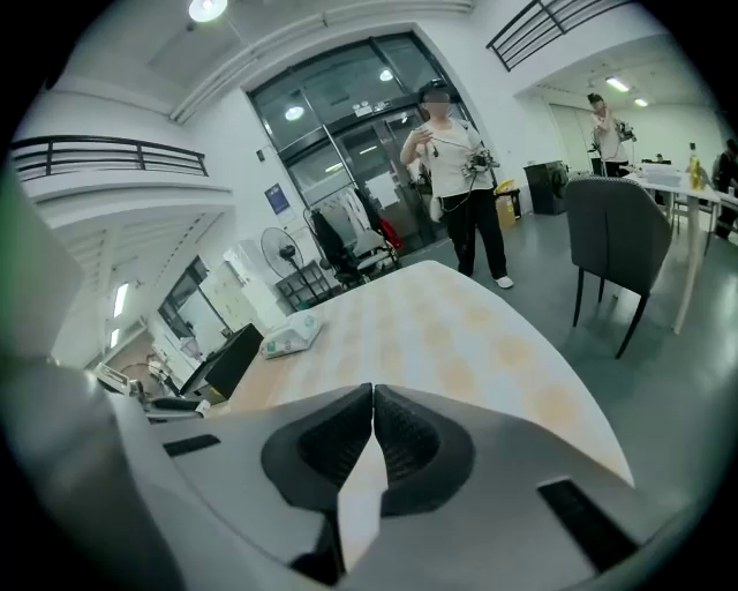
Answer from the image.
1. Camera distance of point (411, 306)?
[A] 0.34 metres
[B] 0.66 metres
A
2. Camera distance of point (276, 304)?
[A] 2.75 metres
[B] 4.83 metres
A
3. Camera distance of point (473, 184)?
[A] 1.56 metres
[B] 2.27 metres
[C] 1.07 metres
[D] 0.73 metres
C
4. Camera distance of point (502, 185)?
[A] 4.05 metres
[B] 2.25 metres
B
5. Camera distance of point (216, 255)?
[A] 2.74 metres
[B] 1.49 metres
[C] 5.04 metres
A
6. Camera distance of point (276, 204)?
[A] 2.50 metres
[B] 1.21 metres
A
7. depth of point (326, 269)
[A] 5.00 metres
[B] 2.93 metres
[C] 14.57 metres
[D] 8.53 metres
B
